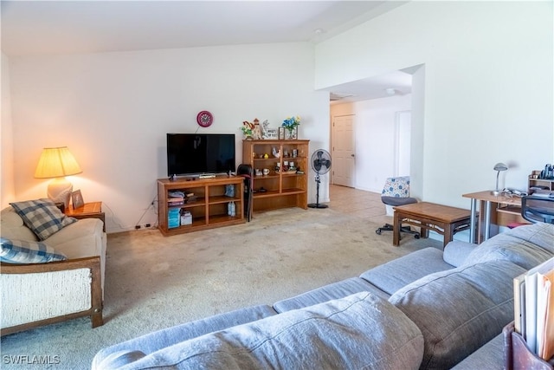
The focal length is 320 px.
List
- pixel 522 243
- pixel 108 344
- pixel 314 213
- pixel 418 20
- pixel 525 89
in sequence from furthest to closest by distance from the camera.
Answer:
pixel 314 213, pixel 418 20, pixel 525 89, pixel 108 344, pixel 522 243

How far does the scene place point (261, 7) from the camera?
3.66 metres

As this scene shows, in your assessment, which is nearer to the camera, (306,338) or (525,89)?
(306,338)

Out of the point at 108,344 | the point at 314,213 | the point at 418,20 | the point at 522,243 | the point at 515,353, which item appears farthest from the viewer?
the point at 314,213

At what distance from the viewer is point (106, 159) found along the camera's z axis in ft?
14.1

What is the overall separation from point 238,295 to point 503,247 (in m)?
1.91

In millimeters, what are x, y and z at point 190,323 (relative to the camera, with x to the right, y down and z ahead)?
(-373, 594, 1367)

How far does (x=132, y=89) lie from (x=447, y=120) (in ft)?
13.5

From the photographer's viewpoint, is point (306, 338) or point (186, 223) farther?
point (186, 223)

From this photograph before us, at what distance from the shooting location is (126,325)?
7.32 feet

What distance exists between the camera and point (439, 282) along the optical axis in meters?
1.14

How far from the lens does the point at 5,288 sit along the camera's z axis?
1.93 metres

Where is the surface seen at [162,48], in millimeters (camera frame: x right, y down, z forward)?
(-1608, -1918, 4473)

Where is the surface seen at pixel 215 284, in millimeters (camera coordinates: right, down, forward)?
(-553, 890, 2852)

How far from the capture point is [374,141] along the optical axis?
25.1 ft

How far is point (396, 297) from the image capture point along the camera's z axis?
3.57ft

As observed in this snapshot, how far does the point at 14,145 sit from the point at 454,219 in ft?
16.3

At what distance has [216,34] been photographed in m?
4.36

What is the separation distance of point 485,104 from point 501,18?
85 cm

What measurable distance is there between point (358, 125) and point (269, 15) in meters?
4.65

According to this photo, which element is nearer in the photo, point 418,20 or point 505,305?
point 505,305

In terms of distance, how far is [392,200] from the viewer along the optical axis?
14.6ft

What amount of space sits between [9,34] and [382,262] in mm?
4242
